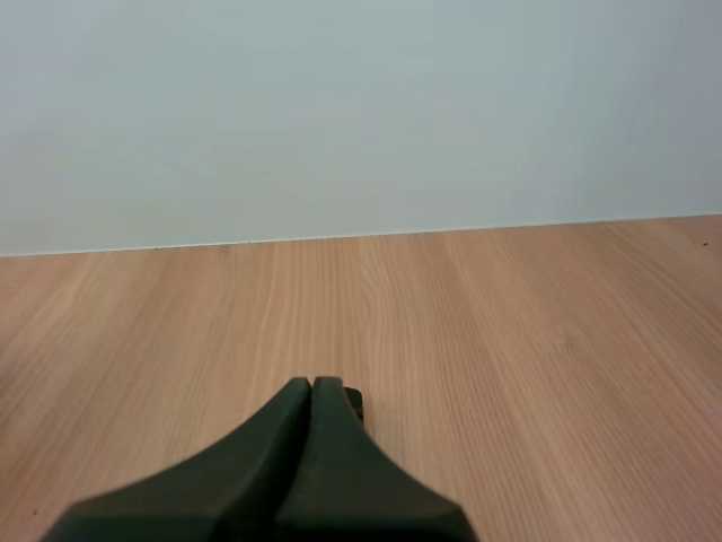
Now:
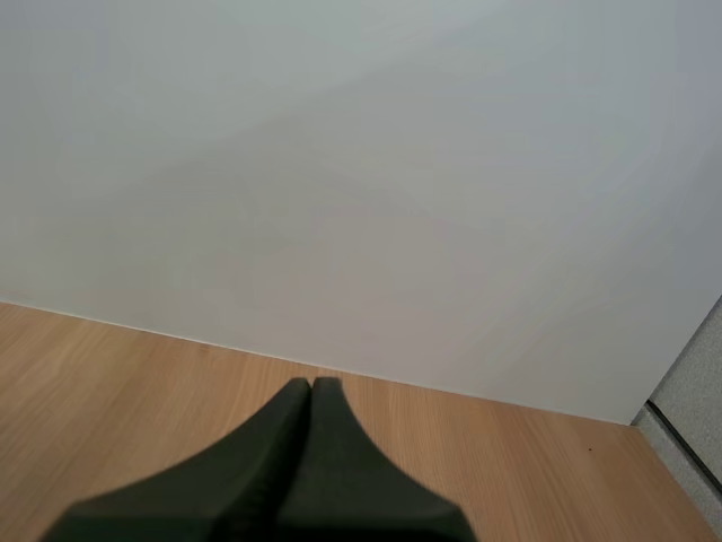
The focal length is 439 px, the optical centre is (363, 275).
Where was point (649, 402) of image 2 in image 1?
out of view
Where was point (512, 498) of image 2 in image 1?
[626, 309]
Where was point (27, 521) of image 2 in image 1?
[66, 441]
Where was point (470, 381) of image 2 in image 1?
[538, 206]
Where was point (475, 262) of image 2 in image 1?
[511, 39]
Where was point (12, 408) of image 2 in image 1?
[30, 344]
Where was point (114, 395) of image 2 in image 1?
[136, 311]
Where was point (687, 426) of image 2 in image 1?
out of view
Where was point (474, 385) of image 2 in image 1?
[544, 211]
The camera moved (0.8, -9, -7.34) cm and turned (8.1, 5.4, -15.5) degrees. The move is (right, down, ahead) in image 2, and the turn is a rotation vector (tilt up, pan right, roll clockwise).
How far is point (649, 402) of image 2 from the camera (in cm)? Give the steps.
In image 1: out of view, so can't triangulate
Depth by eye: about 55.6 cm
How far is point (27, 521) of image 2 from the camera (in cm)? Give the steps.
In image 1: (66, 441)
Lens distortion: small
Without the rotation = (66, 441) rotated by (-8.1, -5.4, 15.5) degrees = (-66, 426)
Disparity in y = 426 - 521 = -95 px
Pixels from centre = 426 - 275 = 151 px
Depth = (focal length * move down - pixels from centre * move ahead) / disparity = (439 * (-9) - 151 * (-7.34)) / (-95) = (-3951 - (-1108.34)) / (-95) = -2842.66 / (-95) = 29.9 cm
